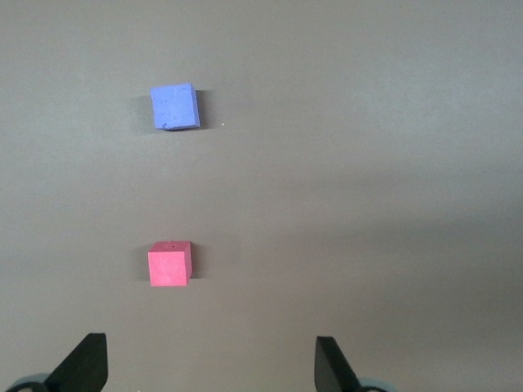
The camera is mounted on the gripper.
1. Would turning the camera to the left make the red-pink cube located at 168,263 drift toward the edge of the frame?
no
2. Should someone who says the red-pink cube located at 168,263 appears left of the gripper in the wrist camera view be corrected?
no
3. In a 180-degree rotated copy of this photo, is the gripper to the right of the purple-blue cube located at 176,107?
no
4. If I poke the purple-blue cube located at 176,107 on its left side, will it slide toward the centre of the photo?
yes
